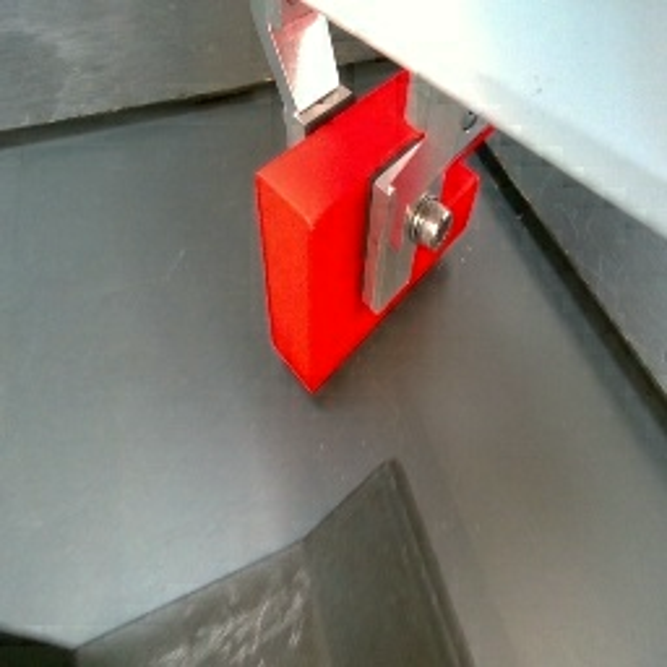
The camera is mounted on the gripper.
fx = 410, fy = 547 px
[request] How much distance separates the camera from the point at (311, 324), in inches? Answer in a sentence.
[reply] The point at (311, 324) lies at roughly 5.2 in from the camera.
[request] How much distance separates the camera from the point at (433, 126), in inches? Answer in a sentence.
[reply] The point at (433, 126) lies at roughly 4.2 in from the camera.
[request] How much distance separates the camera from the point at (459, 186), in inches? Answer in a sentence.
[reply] The point at (459, 186) lies at roughly 6.7 in from the camera.
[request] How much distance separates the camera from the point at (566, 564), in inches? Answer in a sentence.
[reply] The point at (566, 564) lies at roughly 5.5 in from the camera.
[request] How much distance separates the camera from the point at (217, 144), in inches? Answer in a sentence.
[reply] The point at (217, 144) lies at roughly 9.3 in from the camera.
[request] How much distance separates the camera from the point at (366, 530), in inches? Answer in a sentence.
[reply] The point at (366, 530) lies at roughly 4.6 in from the camera.
